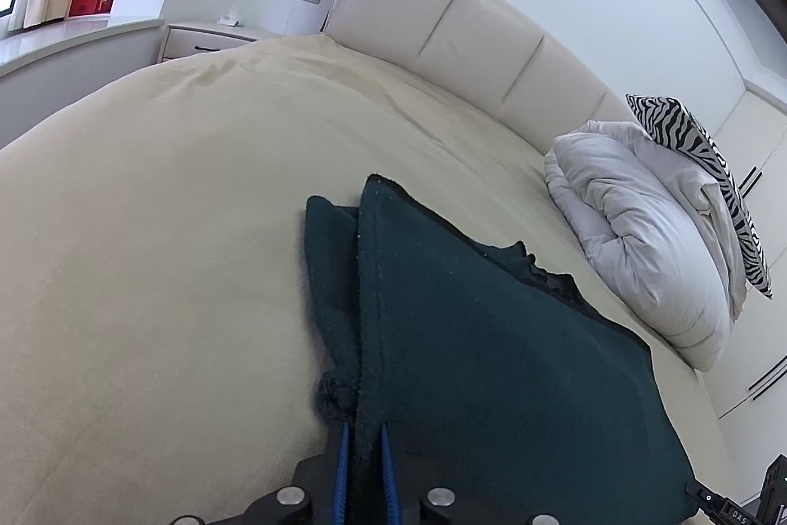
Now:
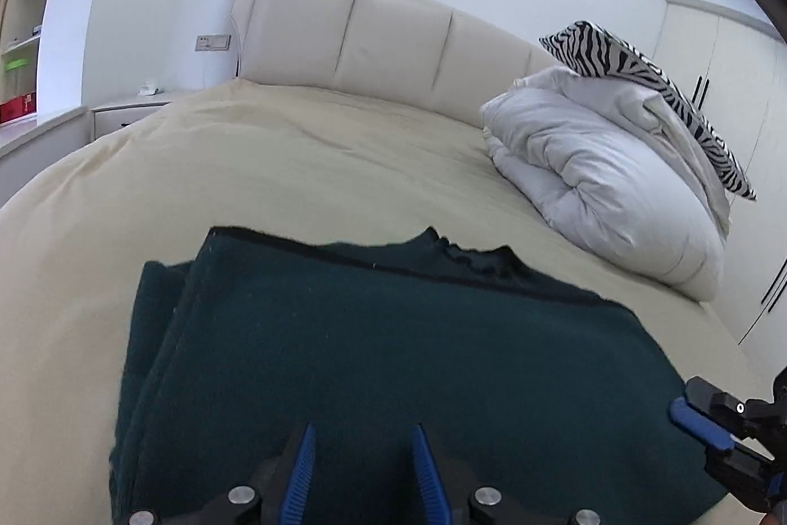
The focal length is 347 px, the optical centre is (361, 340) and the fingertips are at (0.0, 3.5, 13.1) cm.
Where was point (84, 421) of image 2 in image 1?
[272, 342]
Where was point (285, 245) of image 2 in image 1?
[430, 214]
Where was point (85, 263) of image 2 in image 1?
[232, 174]
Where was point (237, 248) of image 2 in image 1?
[397, 202]
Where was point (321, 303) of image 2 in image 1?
[467, 283]
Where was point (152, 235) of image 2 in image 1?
[299, 169]
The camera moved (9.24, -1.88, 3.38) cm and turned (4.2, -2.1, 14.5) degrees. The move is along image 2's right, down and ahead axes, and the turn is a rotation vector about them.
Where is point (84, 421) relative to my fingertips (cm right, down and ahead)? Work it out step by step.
Match in image 1: (272, 342)
Lens distortion: too large to triangulate
Estimated depth ≈ 12.0 cm
Right of the camera ≈ -12.9 cm
Down from the camera ≈ 3.8 cm
From the fingertips = (right, down, depth) - fingertips = (-12.9, 3.8, 12.0) - (0.0, 3.5, 13.1) = (-12.9, 0.3, -1.1) cm
Between the fingers? no
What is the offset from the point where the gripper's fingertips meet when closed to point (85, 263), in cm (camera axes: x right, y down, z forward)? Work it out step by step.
Match in image 1: (232, 174)
Lens distortion: too large to triangulate
Estimated depth ≈ 18.7 cm
Right of the camera ≈ -19.9 cm
Down from the camera ≈ -5.6 cm
From the fingertips = (right, down, depth) - fingertips = (-19.9, -5.6, 18.7) - (0.0, 3.5, 13.1) = (-19.9, -9.1, 5.6) cm
Between the fingers? no
